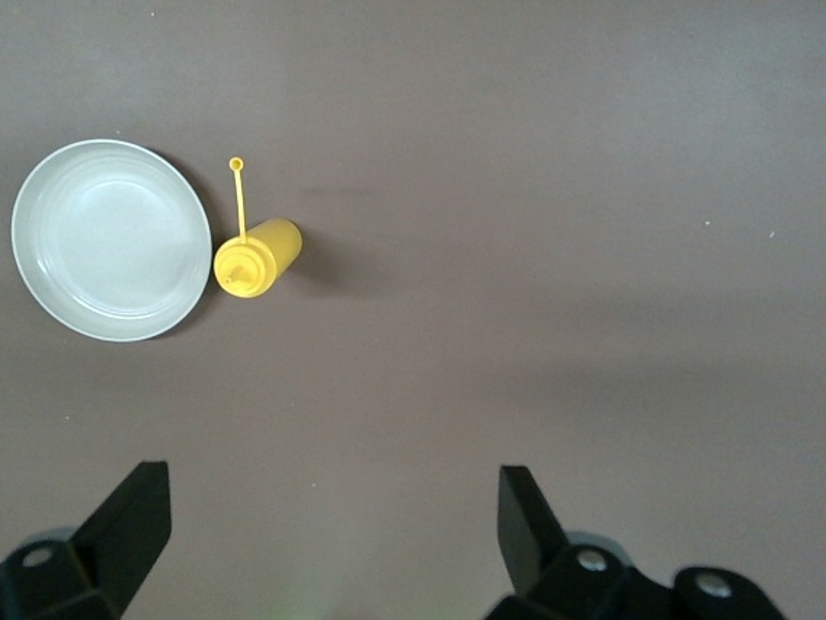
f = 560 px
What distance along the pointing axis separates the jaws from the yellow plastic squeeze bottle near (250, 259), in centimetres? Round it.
25cm
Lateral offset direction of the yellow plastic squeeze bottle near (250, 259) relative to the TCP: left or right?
left
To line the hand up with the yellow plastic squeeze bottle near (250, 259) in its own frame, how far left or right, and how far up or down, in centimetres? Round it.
left: 8cm, then up: 4cm
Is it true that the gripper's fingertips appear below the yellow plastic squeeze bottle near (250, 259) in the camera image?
yes
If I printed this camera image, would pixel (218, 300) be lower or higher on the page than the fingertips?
higher
